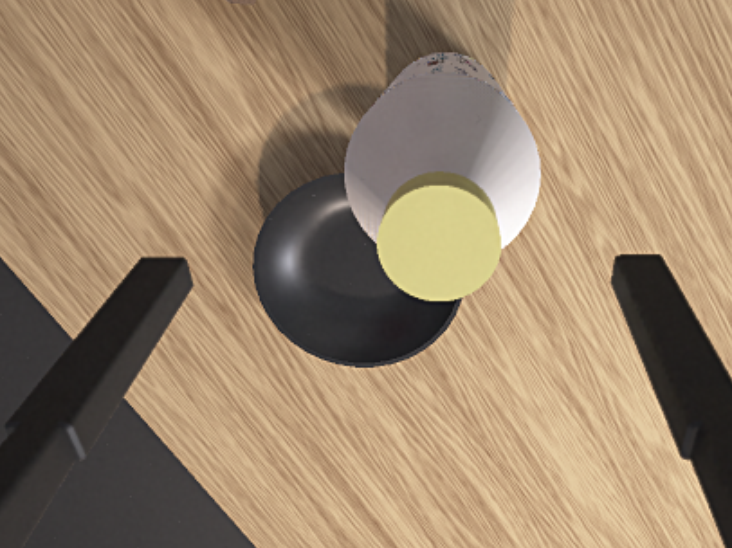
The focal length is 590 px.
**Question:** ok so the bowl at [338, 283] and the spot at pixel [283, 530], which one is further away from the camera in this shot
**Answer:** spot at pixel [283, 530]

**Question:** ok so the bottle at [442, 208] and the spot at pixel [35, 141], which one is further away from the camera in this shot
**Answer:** spot at pixel [35, 141]

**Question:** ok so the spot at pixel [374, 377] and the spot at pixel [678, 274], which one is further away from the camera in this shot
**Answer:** spot at pixel [374, 377]

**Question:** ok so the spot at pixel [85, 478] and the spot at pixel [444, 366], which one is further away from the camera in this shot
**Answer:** spot at pixel [85, 478]

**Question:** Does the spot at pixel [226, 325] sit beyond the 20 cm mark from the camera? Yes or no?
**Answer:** yes

